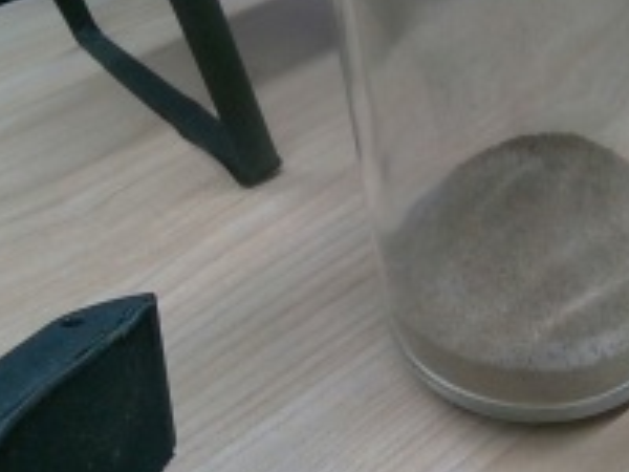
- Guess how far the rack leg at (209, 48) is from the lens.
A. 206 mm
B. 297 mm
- A.
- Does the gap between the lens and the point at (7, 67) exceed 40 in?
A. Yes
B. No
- B.
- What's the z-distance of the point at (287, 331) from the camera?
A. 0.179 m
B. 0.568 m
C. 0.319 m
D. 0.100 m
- A.
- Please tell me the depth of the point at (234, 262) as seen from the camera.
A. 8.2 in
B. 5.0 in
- A.
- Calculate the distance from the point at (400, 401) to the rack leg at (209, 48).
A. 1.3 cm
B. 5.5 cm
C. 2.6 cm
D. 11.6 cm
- D.
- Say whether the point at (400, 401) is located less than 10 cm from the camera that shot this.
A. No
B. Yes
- A.
